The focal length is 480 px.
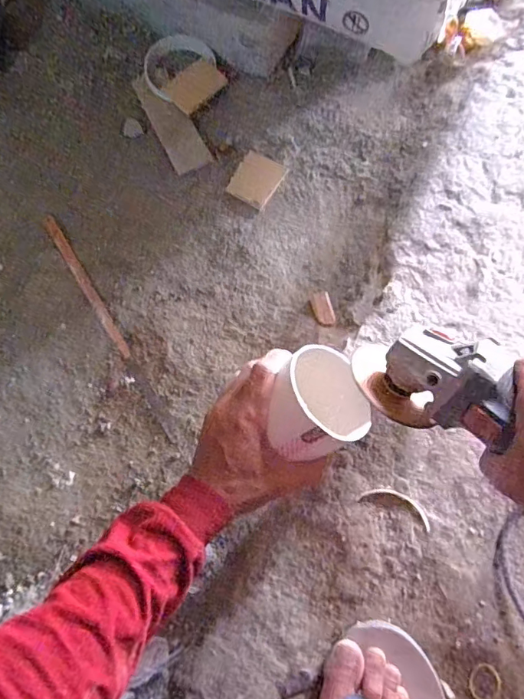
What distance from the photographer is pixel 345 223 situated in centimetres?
58.1

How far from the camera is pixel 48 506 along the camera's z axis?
516mm

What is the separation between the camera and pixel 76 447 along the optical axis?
0.529 meters

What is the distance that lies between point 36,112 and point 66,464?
458mm

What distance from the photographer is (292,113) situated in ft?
2.019

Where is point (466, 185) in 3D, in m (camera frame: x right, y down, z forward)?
(0.230, -0.185, 0.547)

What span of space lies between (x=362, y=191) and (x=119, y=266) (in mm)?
306

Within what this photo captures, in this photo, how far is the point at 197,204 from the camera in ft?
1.929

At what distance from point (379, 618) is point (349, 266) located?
1.193 ft

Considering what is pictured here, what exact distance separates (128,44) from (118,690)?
2.351 feet

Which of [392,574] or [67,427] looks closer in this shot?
[392,574]

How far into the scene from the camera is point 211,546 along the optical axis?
491 mm

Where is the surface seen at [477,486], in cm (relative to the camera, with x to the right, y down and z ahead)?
(21.0, 13.3, 47.2)

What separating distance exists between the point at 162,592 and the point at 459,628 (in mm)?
280

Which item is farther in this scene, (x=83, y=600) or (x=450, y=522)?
(x=450, y=522)

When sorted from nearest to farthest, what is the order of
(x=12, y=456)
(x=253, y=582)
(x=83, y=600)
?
(x=83, y=600)
(x=253, y=582)
(x=12, y=456)

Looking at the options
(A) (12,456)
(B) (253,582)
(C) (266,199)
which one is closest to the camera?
(B) (253,582)

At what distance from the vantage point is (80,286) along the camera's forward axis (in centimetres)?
56.8

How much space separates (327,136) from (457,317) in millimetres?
282

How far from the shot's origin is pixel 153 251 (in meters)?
0.576

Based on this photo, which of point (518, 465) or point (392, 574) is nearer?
point (518, 465)

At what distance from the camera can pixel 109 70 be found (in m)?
0.646

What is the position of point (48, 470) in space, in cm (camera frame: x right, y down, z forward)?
(-23.1, 13.1, 52.4)
